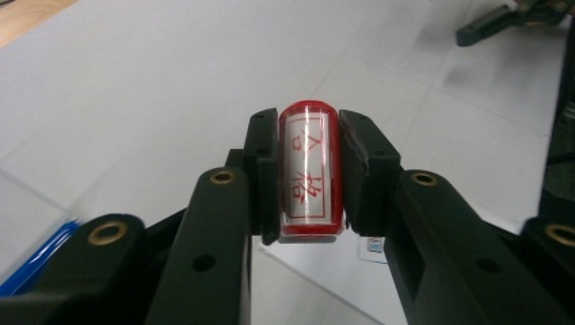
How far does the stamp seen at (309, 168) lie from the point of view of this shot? About 4.0 in.
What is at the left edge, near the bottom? It is part of a shiny blue object, mostly out of view.
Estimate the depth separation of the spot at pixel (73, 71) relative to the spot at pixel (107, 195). About 2.4 in.
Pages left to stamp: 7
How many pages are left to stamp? 7 pages
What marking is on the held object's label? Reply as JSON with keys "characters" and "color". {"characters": "合格", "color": "red"}
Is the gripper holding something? Yes, it is.
